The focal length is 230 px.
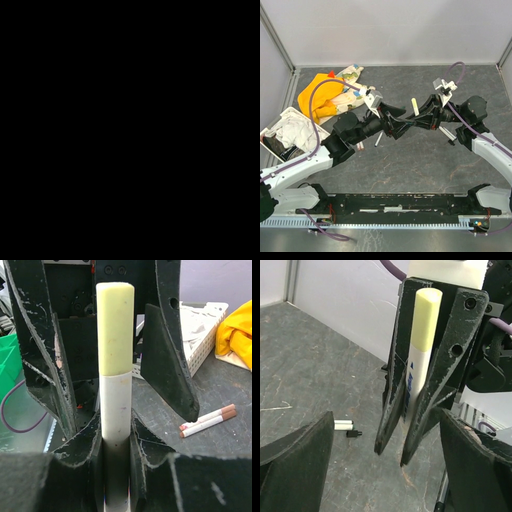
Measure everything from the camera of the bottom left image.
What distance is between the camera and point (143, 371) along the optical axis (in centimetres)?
18.8

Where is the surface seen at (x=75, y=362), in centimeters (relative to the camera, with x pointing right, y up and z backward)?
(-4.0, 1.8, -17.8)

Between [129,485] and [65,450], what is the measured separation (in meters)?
0.04

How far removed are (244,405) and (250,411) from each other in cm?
1.9

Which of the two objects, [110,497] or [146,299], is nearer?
[110,497]

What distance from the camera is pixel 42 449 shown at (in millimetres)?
542

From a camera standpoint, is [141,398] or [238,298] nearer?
[141,398]

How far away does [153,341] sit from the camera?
16.5 cm

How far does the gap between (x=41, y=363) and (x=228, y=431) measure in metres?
0.41

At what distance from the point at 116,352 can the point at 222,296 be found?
2.514ft

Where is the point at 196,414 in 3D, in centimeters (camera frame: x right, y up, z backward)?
(4.3, -1.7, -13.9)

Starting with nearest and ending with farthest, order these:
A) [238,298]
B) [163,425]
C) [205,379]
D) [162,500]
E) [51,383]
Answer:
[162,500]
[51,383]
[163,425]
[205,379]
[238,298]

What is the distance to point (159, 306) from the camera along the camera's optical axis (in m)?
0.15

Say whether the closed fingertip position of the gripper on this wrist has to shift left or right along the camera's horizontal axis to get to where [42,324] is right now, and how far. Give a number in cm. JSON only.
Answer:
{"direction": "left", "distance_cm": 4.1}

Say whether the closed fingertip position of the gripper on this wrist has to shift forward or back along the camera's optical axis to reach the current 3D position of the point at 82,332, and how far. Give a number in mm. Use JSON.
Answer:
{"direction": "forward", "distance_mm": 21}

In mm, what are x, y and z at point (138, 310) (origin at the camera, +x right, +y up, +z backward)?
(10, 59, -178)

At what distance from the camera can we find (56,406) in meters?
0.14

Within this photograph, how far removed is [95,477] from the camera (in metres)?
0.07

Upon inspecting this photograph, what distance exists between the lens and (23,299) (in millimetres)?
125

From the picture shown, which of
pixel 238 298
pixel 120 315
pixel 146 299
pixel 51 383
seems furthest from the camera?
pixel 238 298

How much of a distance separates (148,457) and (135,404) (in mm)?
495

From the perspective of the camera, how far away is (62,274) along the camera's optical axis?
157 mm

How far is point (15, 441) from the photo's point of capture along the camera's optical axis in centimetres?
58.6

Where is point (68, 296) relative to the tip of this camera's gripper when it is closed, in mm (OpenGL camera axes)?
(-37, 83, -15)

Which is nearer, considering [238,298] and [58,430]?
[58,430]

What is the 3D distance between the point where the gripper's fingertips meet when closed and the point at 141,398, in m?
0.43
